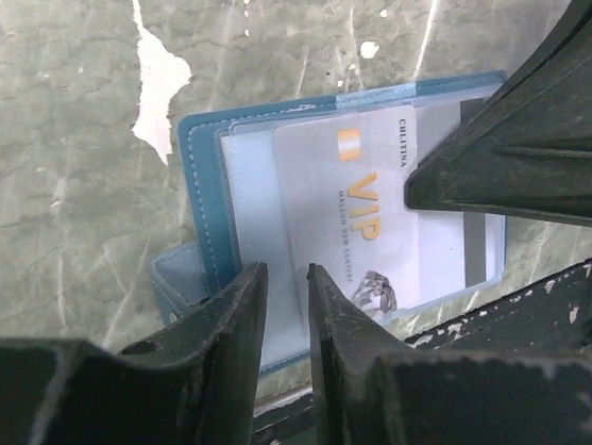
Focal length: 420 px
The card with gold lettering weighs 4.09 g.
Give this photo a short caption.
White VIP card on a blue-edged holder

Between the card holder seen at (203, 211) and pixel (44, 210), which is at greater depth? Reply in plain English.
For the card holder seen at (203, 211) versus pixel (44, 210), the deeper object is the card holder seen at (203, 211).

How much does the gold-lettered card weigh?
4.09 g

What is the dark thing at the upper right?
It is a black, pointed piece that looks like a gripper finger.

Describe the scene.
A blue-edged holder with a white card marked in gold lies on a scratched, worn grey surface. Black gripper parts reach in from the bottom and the upper right, partly covering the view.

